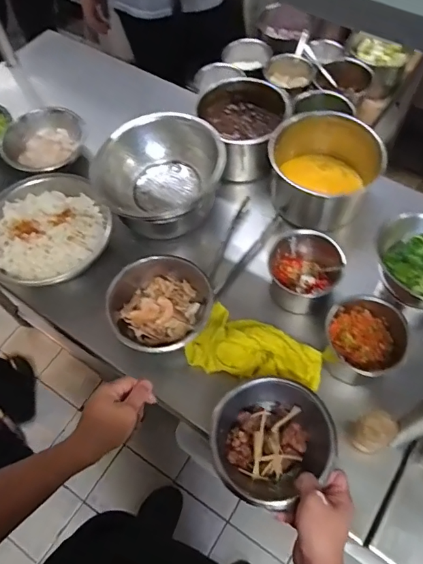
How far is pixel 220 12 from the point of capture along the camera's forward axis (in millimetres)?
1222

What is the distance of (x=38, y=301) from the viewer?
0.81m

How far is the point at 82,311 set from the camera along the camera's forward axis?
0.83 meters

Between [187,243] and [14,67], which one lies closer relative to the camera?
[187,243]

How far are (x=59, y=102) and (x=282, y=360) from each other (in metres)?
0.88

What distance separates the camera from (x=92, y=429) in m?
0.53

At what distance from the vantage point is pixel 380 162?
0.73 metres

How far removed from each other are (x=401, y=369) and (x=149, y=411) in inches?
38.69

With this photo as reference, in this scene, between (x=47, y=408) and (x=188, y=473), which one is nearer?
(x=188, y=473)

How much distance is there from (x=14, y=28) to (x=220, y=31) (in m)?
1.12

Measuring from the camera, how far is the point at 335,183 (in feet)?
2.89

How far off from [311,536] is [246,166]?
64.4 centimetres

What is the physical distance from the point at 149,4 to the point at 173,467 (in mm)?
1357

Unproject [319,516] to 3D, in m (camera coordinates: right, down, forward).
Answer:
(0.123, 0.266, 0.501)

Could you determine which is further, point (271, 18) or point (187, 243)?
point (271, 18)

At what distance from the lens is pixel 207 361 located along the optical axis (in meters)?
0.69

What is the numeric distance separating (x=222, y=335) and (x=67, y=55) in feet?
2.89

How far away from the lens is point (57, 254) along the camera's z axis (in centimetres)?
75.4

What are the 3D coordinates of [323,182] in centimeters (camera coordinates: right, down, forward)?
(22.5, -20.0, 88.7)

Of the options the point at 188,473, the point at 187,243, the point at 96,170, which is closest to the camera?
the point at 96,170

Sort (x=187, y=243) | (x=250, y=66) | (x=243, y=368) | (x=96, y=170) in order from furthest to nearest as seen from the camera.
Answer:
(x=250, y=66) > (x=187, y=243) > (x=96, y=170) > (x=243, y=368)

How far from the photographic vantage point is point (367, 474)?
0.63m

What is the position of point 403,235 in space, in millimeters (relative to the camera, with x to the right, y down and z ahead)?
(304, -74, 698)
